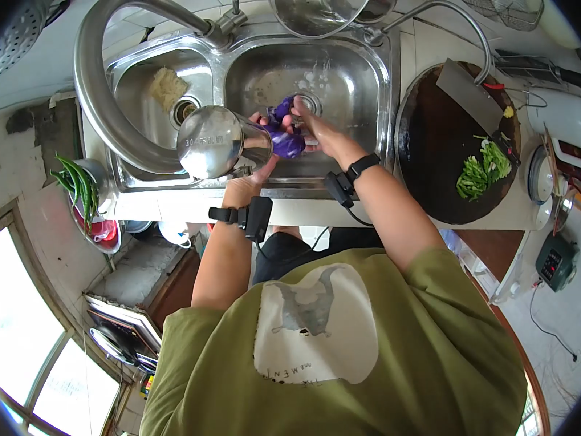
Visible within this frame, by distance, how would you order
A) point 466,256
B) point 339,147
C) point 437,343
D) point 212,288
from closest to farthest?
point 437,343
point 212,288
point 339,147
point 466,256

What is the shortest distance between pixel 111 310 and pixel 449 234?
6.455ft

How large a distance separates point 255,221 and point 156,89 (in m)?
0.530

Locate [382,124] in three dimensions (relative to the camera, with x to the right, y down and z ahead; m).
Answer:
(0.198, -0.200, 0.418)

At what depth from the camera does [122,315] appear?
0.745m

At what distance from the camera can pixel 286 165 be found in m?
0.659

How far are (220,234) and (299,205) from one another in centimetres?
20.6

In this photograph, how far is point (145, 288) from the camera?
945 mm

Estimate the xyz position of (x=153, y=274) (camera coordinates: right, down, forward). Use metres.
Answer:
(-0.751, 0.312, 1.031)

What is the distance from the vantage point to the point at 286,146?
0.379 meters

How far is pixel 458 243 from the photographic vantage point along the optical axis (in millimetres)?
1082

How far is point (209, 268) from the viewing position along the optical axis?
0.330 m

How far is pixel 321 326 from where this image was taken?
22.2 centimetres

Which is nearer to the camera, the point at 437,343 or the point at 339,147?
the point at 437,343

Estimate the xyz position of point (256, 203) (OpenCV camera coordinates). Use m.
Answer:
(-0.052, -0.022, 0.342)

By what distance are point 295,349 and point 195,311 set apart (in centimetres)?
17.5

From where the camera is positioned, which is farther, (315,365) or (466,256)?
(466,256)

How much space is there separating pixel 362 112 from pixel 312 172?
9.00 inches

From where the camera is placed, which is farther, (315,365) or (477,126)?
(477,126)

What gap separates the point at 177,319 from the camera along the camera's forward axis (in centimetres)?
27.6

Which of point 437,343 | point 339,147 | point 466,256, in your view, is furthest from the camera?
point 466,256

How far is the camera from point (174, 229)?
108.8 centimetres

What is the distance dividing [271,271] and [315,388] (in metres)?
0.390
